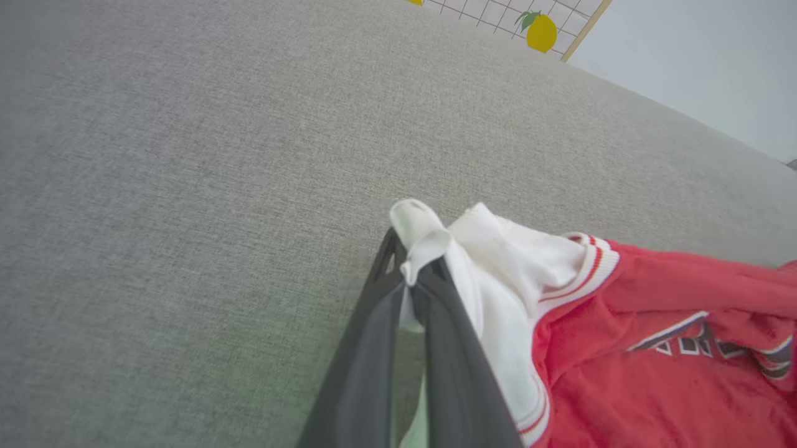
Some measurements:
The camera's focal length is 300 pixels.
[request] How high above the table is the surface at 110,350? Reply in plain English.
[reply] It's 0.0 in up.
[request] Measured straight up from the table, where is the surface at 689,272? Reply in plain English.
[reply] Its height is 1.9 in.
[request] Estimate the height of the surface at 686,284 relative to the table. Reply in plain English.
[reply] It's 1.8 in up.
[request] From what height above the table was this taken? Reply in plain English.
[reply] The camera is at 5.6 in.
